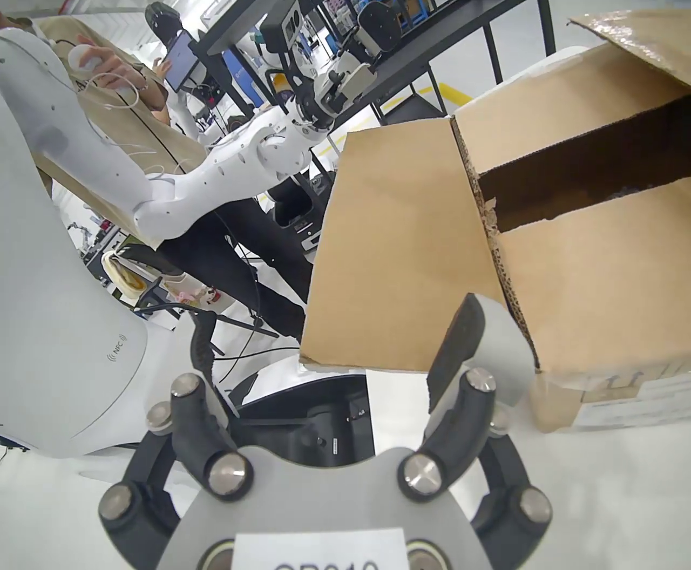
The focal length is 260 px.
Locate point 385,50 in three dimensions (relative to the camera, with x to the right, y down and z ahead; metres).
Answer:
(0.070, -0.334, 0.336)

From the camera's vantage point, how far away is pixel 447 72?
198.4cm

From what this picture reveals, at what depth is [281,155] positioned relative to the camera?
45.9 cm

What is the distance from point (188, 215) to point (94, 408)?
0.367 m

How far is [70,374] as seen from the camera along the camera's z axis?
10.95 inches

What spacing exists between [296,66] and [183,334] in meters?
0.417

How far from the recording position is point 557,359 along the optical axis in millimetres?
127

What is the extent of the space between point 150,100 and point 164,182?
42.8 centimetres

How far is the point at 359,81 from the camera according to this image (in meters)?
0.306

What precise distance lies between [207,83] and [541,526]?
1797 mm

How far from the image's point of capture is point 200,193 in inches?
19.66

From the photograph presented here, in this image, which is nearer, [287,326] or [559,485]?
[559,485]

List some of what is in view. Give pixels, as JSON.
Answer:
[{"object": "cardboard box", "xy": [582, 281]}]

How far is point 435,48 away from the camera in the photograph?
0.615 meters

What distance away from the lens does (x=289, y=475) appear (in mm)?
63

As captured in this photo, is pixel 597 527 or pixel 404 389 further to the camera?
pixel 404 389

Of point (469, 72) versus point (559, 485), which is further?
point (469, 72)

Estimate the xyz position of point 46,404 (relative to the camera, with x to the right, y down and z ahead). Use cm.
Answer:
(-31.0, 12.0, 26.5)
